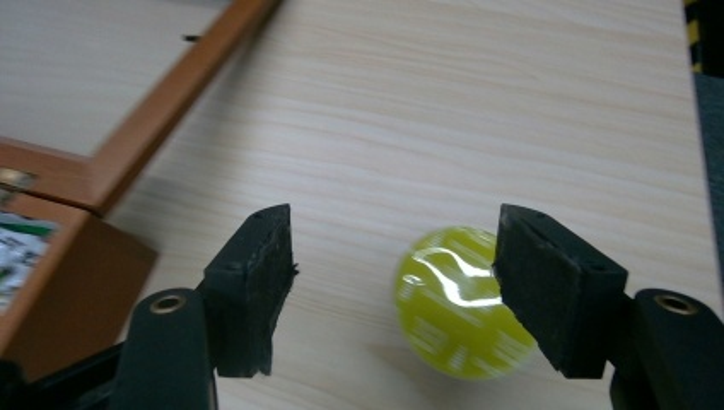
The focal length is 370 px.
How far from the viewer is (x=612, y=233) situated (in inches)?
6.88

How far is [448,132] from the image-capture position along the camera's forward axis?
20.2 centimetres

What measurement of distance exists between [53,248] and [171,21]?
18.2 cm

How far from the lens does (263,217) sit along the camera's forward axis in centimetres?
8.8

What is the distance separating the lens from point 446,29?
23.5 cm

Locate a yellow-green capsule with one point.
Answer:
[453, 311]

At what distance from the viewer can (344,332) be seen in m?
0.161

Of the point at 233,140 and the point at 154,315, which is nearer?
the point at 154,315

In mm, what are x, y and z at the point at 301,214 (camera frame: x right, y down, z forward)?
(-30, 5, 185)

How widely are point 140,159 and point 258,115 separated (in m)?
0.073

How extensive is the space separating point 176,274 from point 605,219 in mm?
206

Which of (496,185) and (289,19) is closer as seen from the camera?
(496,185)

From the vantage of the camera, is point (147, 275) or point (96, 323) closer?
point (96, 323)

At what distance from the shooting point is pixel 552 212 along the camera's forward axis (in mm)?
180

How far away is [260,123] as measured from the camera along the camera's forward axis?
20.9 cm

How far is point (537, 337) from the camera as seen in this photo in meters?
0.079

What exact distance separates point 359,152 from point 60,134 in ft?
0.558

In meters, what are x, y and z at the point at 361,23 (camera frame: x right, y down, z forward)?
(0.000, -0.118, 0.240)
